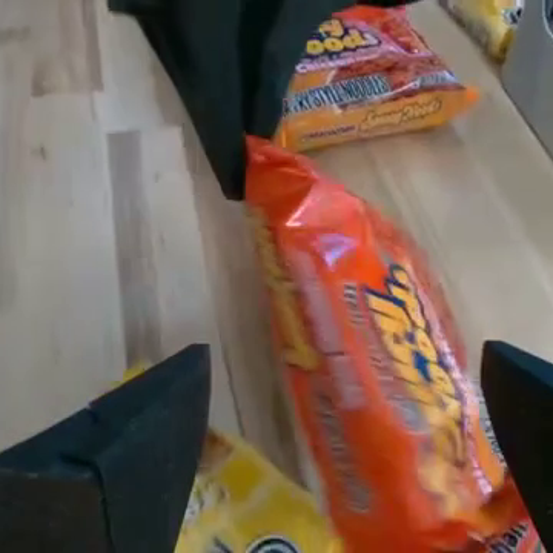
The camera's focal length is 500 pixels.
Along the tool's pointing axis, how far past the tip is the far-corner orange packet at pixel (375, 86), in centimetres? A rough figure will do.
22 centimetres
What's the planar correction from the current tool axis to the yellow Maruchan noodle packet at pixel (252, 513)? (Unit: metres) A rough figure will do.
0.03 metres to the left, 0.09 metres down
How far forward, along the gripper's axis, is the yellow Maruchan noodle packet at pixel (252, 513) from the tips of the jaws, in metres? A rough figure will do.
0.04 metres
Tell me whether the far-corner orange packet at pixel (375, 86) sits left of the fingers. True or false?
false
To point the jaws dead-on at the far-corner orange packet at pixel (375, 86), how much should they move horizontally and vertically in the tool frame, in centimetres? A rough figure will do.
3 centimetres to the right, 6 centimetres up
